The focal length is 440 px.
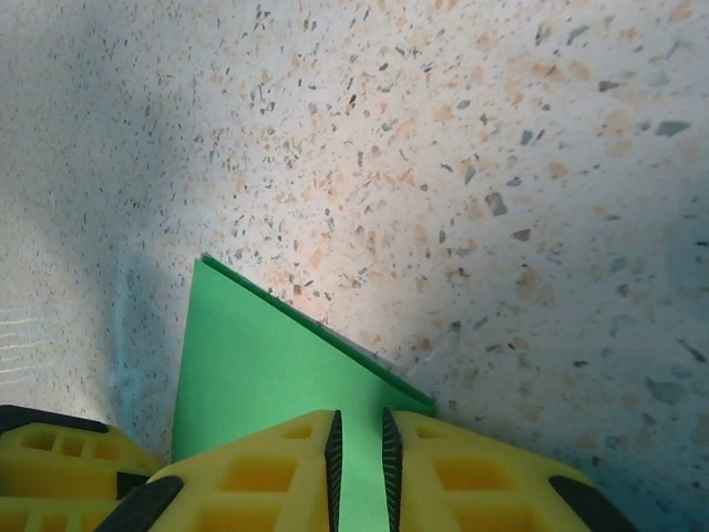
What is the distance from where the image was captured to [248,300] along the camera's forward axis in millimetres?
132

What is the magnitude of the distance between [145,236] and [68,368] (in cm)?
13.2

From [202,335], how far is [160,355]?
0.036 meters

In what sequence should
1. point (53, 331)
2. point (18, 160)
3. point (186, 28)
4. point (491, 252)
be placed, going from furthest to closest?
point (18, 160) → point (53, 331) → point (186, 28) → point (491, 252)

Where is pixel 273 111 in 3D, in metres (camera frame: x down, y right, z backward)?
(-0.045, -0.024, -0.123)

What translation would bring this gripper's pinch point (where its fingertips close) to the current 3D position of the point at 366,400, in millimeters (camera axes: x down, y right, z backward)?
(-4, 1, -10)

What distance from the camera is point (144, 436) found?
18.7 centimetres

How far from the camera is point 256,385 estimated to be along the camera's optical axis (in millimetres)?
131

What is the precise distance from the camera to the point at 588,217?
71mm

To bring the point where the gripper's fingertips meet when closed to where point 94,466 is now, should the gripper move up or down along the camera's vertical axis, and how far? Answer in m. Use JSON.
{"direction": "down", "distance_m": 0.037}

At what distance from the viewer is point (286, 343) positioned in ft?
0.398

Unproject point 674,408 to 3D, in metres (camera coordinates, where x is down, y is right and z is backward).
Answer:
(0.021, 0.048, -0.064)

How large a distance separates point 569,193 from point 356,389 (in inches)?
2.51

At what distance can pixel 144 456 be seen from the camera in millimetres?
172

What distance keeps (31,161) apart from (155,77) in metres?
0.188

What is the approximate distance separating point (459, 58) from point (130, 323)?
17.5 cm

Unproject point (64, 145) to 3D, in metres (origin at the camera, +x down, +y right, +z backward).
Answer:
(-0.071, -0.167, -0.245)

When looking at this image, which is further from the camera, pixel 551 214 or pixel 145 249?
pixel 145 249

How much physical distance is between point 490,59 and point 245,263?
88 millimetres

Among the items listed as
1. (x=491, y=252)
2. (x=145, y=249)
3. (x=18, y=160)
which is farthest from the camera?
(x=18, y=160)

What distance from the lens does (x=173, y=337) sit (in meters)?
0.166

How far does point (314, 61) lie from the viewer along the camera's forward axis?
111 mm

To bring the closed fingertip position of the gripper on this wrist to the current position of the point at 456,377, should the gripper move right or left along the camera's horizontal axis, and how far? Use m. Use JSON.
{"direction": "right", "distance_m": 0.019}

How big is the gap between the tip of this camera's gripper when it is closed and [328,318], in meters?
0.030

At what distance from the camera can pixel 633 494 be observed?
68 mm

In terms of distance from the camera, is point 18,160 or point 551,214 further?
point 18,160

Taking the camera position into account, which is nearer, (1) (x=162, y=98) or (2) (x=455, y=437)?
(2) (x=455, y=437)
